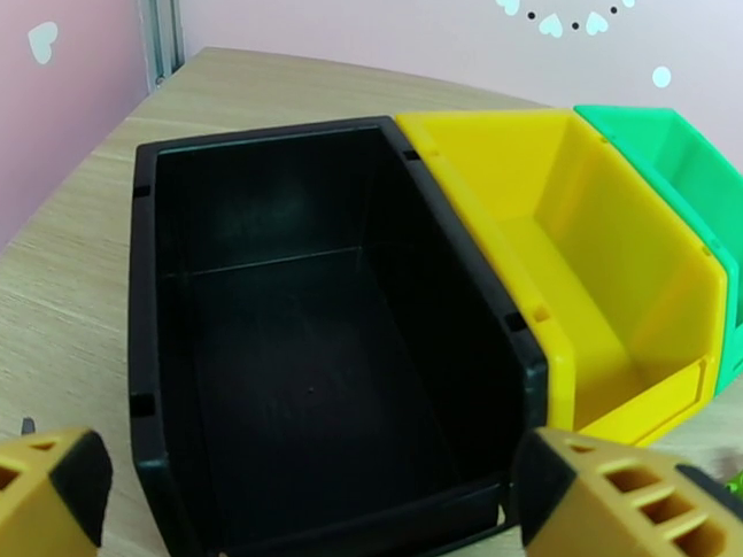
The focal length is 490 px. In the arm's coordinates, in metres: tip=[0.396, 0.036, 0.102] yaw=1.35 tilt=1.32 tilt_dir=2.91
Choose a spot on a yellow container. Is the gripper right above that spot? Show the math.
Yellow container: at (614, 285)
Going straight down, the gripper lands at: (308, 538)
Error right in the picture ~ 0.168 m
Error up in the picture ~ 0.108 m
Picture right, in the arm's axes = (cos(yaw), sin(yaw)) = (cos(1.35), sin(1.35)) = (0.219, 0.976)
Picture up, in the arm's axes = (-sin(yaw), cos(yaw)) = (-0.976, 0.219)
Move = error right * picture right + error up * picture up = 0.168 * (0.219, 0.976) + 0.108 * (-0.976, 0.219) = (-0.069, 0.188) m
Goal = tip + move = (0.396, 0.036) + (-0.069, 0.188) = (0.327, 0.224) m
Distance to move = sqrt((-0.069)**2 + 0.188**2) = 0.200 m
Lined up (within 0.02 m)? 0.200 >= 0.02, so no
